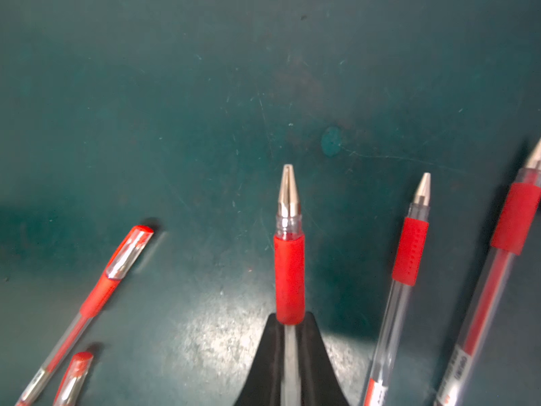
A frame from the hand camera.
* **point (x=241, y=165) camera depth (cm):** 14
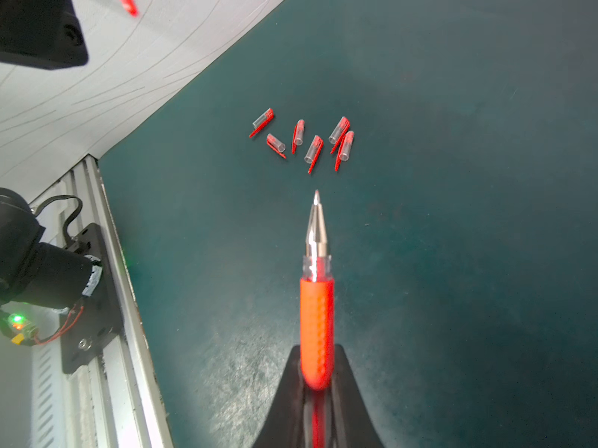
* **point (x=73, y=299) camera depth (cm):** 30
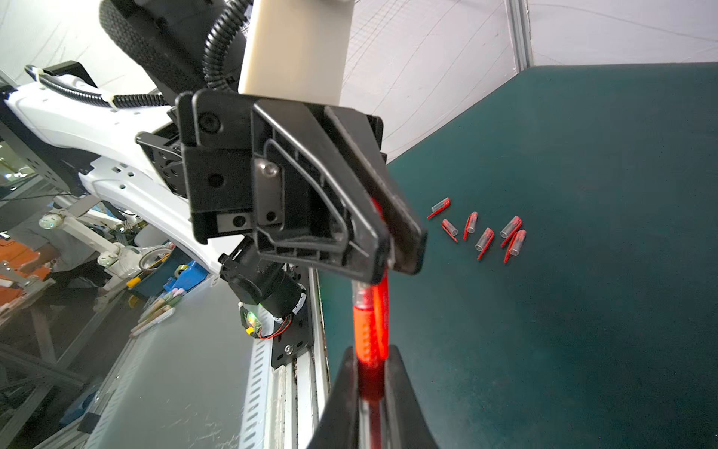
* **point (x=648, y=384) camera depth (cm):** 20
